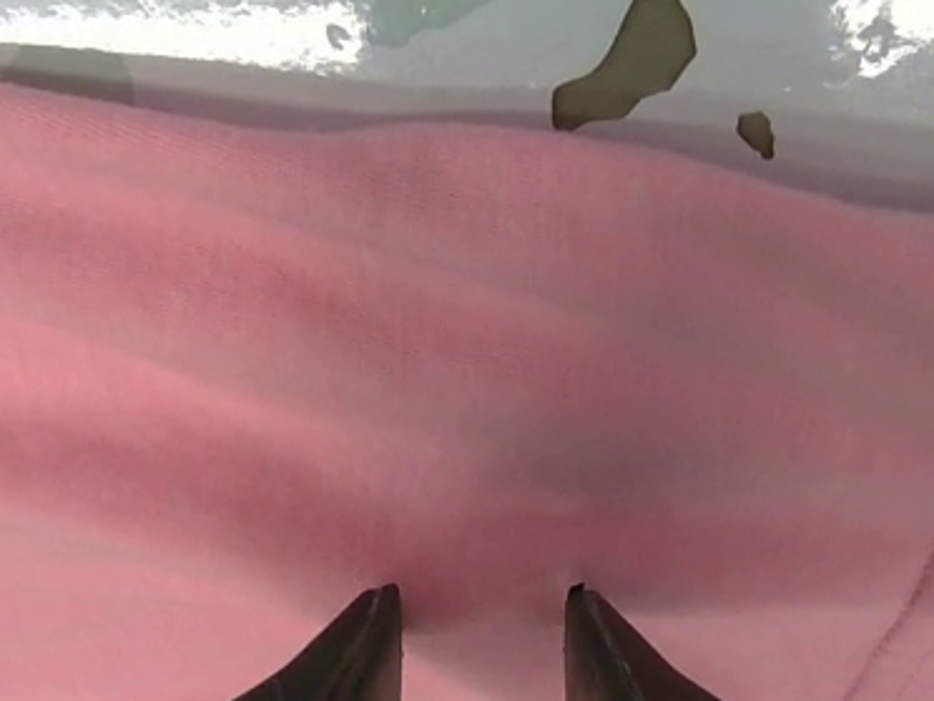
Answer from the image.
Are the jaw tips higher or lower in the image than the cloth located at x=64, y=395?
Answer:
lower
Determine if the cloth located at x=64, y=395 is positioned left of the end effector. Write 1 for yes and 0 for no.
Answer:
1
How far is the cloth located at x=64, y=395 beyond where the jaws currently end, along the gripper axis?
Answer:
2.7 centimetres
